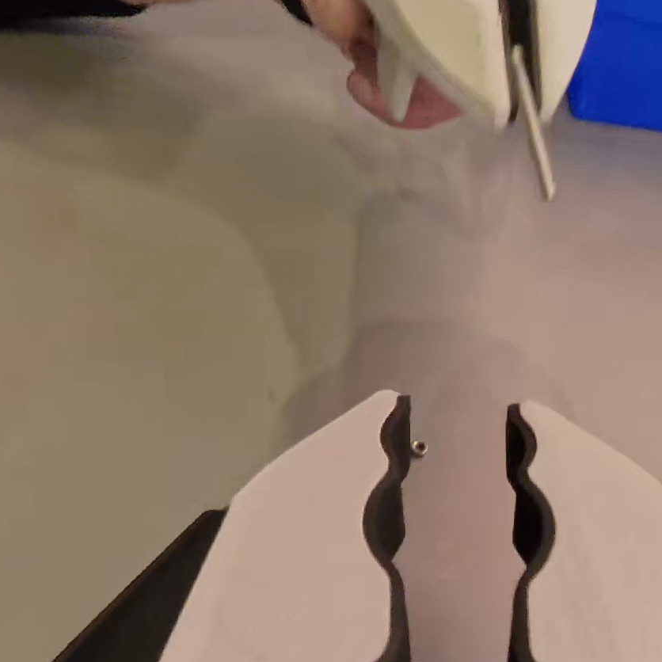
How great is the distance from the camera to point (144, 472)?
195 mm

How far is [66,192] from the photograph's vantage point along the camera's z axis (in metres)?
0.279

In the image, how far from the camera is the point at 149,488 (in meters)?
0.191

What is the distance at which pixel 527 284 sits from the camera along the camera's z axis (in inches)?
9.93

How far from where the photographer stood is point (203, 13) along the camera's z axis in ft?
1.252

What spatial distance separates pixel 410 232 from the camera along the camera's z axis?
27.1 centimetres

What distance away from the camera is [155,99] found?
32.5 centimetres
